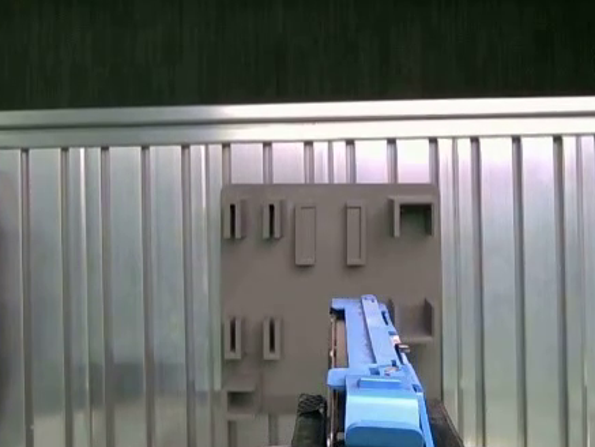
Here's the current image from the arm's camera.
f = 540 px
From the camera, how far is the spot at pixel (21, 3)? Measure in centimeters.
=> ~137.2 centimeters
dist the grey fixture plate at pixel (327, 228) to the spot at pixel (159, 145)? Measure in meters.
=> ~0.181 meters
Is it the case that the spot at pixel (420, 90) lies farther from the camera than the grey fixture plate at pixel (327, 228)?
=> Yes
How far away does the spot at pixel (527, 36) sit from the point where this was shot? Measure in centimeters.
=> ~126.7 centimeters
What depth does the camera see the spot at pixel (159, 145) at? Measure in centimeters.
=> ~52.7 centimeters
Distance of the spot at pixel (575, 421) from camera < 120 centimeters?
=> Yes
